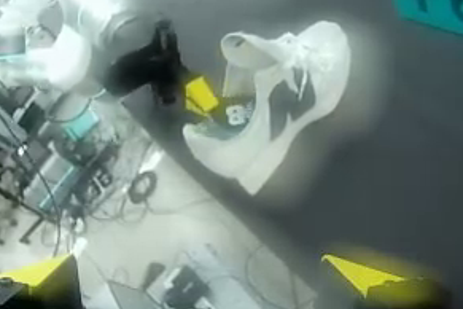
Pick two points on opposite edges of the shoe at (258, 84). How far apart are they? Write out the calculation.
Real size ≈ 14.4 cm
Opposite edges: (221, 50), (304, 126)
Size in pixels = √((304 − 221)² + (126 − 50)²) = 113 px
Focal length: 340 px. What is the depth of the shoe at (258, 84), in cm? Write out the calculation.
Distance = focal length × real size ÷ size in pixels = 340 × 14.4 ÷ 113 = 43.3 cm
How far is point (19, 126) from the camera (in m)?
2.413
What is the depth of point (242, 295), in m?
1.029
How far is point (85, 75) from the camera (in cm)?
52.6
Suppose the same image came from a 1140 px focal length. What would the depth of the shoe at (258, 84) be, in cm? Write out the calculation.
Distance = focal length × real size ÷ size in pixels = 1140 × 14.4 ÷ 113 = 145.3 cm
